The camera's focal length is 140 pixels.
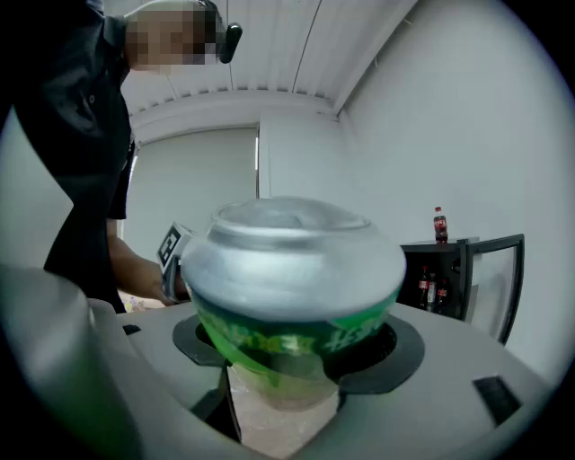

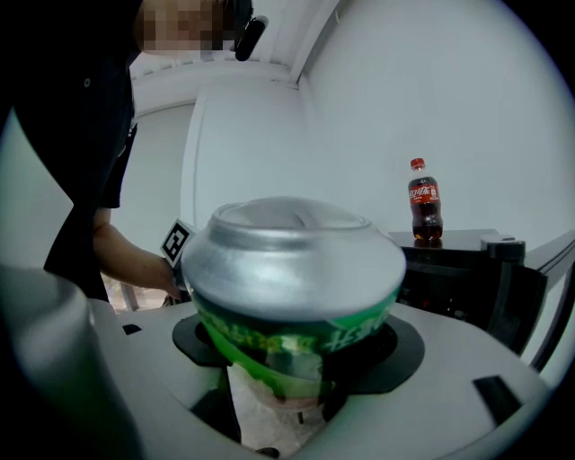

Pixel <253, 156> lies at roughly 3.1 feet from the camera.
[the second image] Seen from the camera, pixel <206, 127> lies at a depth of 2.8 feet.
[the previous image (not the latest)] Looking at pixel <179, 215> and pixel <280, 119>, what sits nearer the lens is pixel <179, 215>.
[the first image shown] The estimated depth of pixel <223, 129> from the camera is 4.4 feet.
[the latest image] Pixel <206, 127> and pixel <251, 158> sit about 1.6 feet from each other.
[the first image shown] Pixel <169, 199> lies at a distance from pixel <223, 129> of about 3.4 feet.
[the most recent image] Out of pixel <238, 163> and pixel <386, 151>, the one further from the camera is pixel <238, 163>.
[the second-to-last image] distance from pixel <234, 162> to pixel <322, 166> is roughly 3.1 feet
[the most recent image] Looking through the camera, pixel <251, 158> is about 3.1 feet away.
